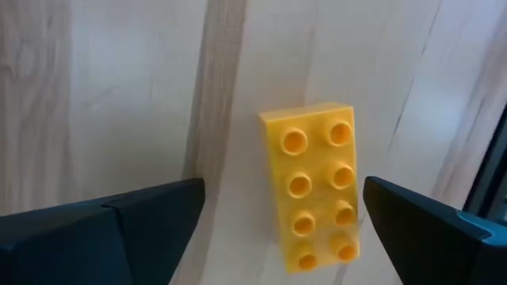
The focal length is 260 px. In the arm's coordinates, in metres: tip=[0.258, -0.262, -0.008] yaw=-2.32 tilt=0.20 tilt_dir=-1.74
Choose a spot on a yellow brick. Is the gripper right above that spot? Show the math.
Yellow brick: pixel (314, 186)
Where the gripper would land: (279, 189)
Error right in the image ≈ 0.007 m
Error up in the image ≈ 0.010 m
Image right, in the arm's axes = (cos(yaw), sin(yaw)) = (cos(-2.32), sin(-2.32)) = (-0.681, -0.732)
Image up, in the arm's axes = (-sin(yaw), cos(yaw)) = (0.732, -0.681)
Move = error right × image right + error up × image up = 0.007 × (-0.681, -0.732) + 0.010 × (0.732, -0.681) = (0.003, -0.012) m
Goal = tip + move = (0.258, -0.262) + (0.003, -0.012) = (0.261, -0.274) m
Length of the move = √(0.003² + (-0.012)²) = 0.012 m
Lined up (within 0.02 m)? 0.012 < 0.02, so yes
